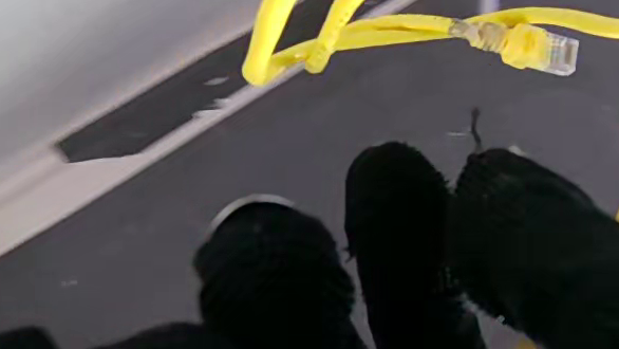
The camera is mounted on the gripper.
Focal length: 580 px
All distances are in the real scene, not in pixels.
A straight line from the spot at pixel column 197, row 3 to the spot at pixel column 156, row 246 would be 22.4 centimetres long.
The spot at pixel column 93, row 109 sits 52.5 centimetres from the camera.
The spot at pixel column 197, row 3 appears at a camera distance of 47.4 centimetres.
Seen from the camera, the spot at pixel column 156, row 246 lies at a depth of 55.1 centimetres.
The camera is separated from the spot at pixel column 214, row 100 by 58.5 centimetres.
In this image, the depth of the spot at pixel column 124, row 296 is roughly 53.6 centimetres.
